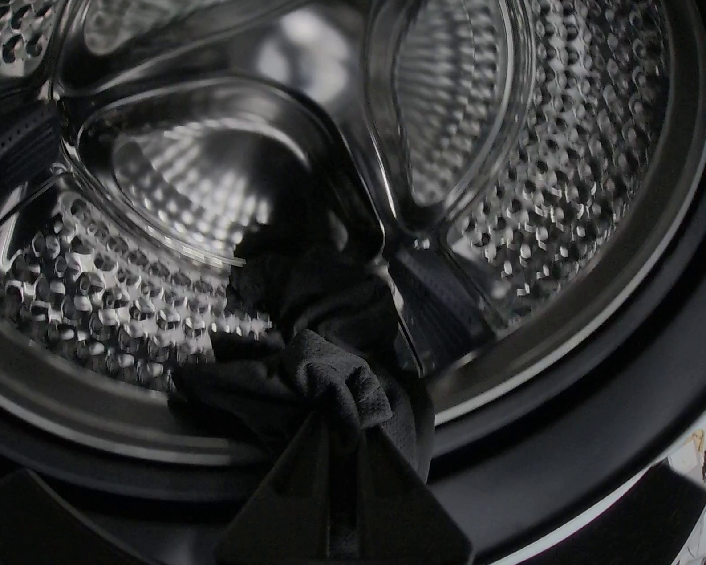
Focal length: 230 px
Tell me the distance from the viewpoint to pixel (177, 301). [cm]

19.8

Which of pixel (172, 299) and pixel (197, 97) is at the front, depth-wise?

pixel (197, 97)

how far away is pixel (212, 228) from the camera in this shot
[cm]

23.3

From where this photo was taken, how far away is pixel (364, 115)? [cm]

17.8

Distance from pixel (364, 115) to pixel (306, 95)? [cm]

5.3

